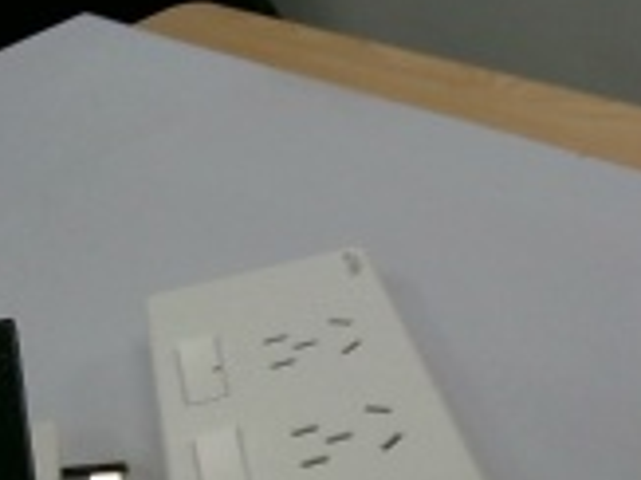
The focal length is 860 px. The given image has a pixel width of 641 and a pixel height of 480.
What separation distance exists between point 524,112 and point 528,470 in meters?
0.275

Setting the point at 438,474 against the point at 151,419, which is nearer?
the point at 438,474

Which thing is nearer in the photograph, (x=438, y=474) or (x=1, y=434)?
(x=1, y=434)

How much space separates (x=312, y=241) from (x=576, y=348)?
127 millimetres

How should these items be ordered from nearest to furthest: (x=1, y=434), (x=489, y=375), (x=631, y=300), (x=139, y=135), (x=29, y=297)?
(x=1, y=434) → (x=489, y=375) → (x=631, y=300) → (x=29, y=297) → (x=139, y=135)

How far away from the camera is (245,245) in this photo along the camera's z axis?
1.245 ft

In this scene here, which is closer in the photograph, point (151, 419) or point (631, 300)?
point (151, 419)

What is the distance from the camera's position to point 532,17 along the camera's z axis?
1566 mm

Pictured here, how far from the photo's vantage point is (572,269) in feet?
1.114

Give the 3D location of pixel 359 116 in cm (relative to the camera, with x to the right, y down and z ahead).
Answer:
(2.2, -6.7, 47.0)

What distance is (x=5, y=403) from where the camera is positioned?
0.089m

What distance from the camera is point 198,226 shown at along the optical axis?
398 millimetres

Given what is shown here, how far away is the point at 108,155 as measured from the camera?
1.528 feet

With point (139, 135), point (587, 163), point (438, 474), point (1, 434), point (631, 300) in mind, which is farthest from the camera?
point (139, 135)

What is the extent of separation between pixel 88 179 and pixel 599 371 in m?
0.276

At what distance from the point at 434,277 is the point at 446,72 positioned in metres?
0.233

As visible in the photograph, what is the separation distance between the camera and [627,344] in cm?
30.1

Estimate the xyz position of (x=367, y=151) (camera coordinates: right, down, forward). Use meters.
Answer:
(0.024, -0.044, 0.436)

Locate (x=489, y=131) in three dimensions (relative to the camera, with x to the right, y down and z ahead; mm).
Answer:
(86, -54, 435)

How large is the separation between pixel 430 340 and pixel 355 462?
0.281 ft

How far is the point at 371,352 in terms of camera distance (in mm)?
278

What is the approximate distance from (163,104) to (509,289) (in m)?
0.261

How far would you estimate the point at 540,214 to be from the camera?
0.374 m
